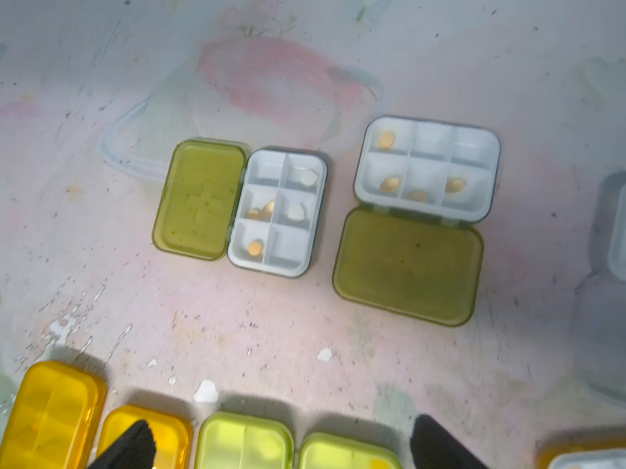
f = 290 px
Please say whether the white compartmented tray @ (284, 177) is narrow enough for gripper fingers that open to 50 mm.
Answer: no
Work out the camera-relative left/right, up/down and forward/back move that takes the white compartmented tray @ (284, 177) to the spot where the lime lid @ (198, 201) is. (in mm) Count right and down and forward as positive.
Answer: (-78, 15, 22)
